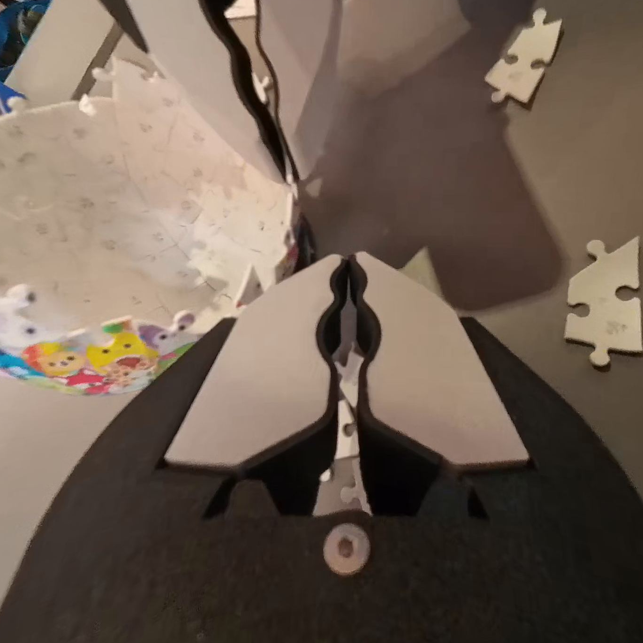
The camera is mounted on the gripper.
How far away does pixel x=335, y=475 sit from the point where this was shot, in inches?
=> 6.7
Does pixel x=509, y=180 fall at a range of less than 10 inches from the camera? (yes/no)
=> yes
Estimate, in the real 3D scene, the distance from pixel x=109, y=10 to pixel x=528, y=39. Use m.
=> 0.167
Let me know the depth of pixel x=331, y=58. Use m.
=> 0.108
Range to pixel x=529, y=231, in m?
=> 0.144
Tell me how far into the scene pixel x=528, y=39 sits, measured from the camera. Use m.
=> 0.153
